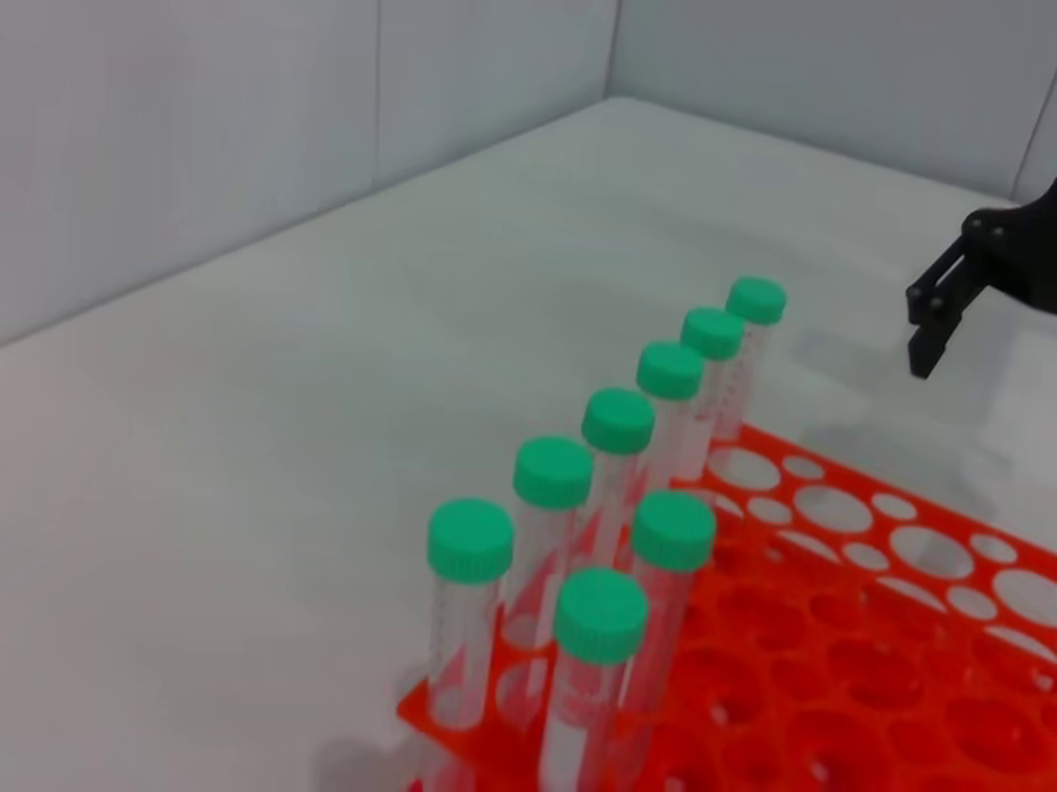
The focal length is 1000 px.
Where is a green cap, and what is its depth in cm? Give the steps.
Position in the image: (603, 609)
Endpoints: (591, 664), (610, 570)
Size in the image = √((610 − 591)² + (664 − 570)²) = 96 px
Actual size ≈ 2.2 cm
Depth = focal length × actual size / size in the image = 1000 × 2.2 / 96 = 22.9 cm
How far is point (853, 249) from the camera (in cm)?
73.8
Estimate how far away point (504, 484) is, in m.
0.454
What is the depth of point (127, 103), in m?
0.508
